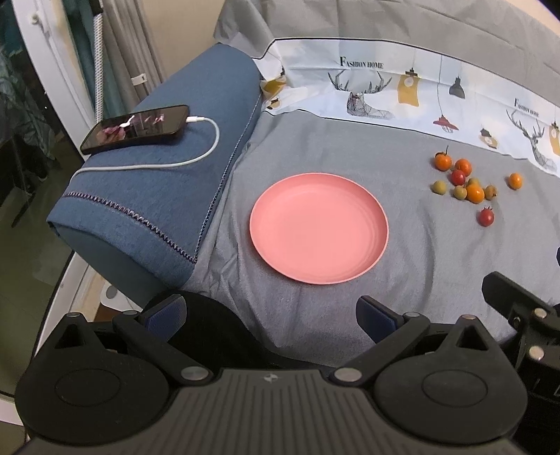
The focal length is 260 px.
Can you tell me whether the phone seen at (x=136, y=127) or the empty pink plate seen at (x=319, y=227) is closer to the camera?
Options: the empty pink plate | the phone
the phone
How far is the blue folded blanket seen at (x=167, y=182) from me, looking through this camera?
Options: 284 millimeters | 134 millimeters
284 millimeters
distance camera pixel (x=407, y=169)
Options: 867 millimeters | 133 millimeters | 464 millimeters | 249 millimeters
464 millimeters
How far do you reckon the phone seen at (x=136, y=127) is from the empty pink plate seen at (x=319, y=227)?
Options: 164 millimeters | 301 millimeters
301 millimeters
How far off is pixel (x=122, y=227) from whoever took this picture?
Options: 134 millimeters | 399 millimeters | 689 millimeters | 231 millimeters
231 millimeters
